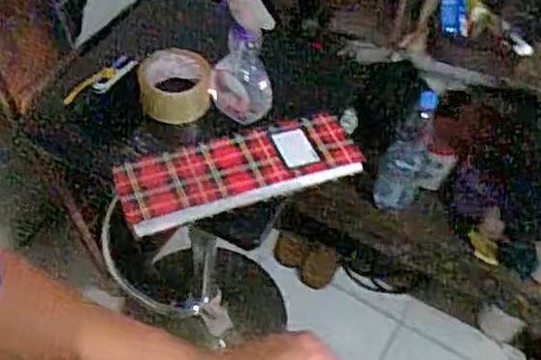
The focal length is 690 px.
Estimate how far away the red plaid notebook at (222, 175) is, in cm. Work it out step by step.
Edge pixels: (119, 204), (348, 136)
True size ≈ 30.8 cm
Apparent size = √((348 − 119)² + (204 − 136)²) = 239 px
Distance from the camera = focal length × true size / apparent size = 690 × 30.8 / 239 = 88.9 cm
